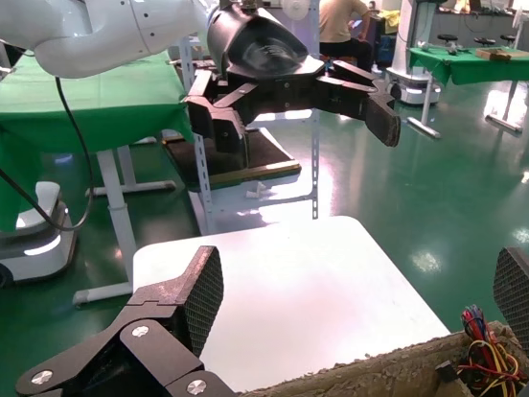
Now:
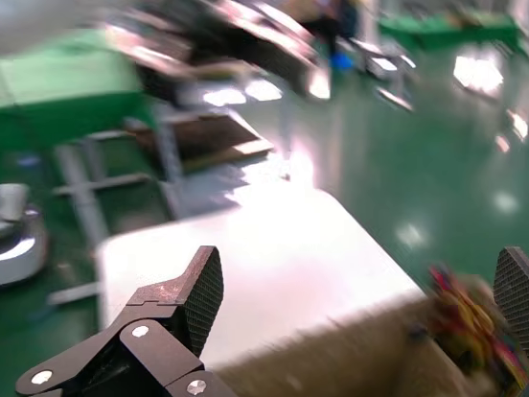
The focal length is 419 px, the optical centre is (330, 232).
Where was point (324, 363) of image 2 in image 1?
[354, 391]
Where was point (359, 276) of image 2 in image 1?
[381, 303]
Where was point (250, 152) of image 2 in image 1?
[277, 169]
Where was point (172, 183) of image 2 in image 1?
[201, 194]
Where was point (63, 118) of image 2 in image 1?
[106, 126]
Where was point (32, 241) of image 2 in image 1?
[59, 238]
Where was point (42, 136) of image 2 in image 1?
[84, 142]
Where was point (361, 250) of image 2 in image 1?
[384, 277]
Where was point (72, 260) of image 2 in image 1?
[97, 260]
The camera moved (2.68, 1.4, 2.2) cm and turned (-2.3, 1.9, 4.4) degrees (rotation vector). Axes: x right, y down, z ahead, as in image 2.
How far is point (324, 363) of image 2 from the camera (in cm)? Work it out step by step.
Same point in image 1: (354, 391)
Lens distortion: small
With the camera's turn undone = (354, 391) rotated by (2.3, -1.9, -4.4) degrees = (351, 370)
Shift in x = 351 - 324 = 27 px
Pixels from centre = 351 - 330 = 21 px
Depth = (focal length · move right - pixels from centre · move ahead) / shift = (419 · 2.68 - 21 · 2.2) / 27 = (1122.92 - 46.2) / 27 = 1076.72 / 27 = 39.9 cm
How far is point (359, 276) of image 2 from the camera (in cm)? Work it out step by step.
Same point in image 1: (381, 303)
Lens distortion: small
With the camera's turn undone = (381, 303) rotated by (2.3, -1.9, -4.4) degrees = (371, 282)
Shift in x = 371 - 359 = 12 px
Pixels from centre = 371 - 330 = 41 px
Depth = (focal length · move right - pixels from centre · move ahead) / shift = (419 · 2.68 - 41 · 2.2) / 12 = (1122.92 - 90.2) / 12 = 1032.72 / 12 = 86.1 cm
